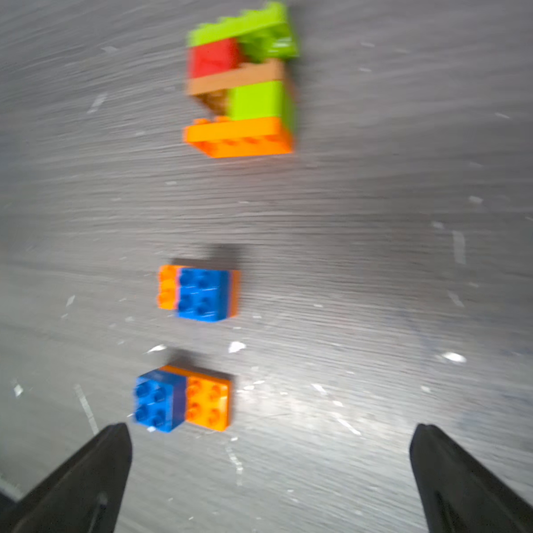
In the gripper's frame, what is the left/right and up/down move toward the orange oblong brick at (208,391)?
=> left 0.053 meters, then down 0.084 meters
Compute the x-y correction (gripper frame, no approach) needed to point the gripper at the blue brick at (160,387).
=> left 0.085 meters, then down 0.077 meters
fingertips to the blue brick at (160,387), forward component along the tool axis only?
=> about 0.090 meters
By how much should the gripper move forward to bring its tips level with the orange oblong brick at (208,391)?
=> about 0.093 meters
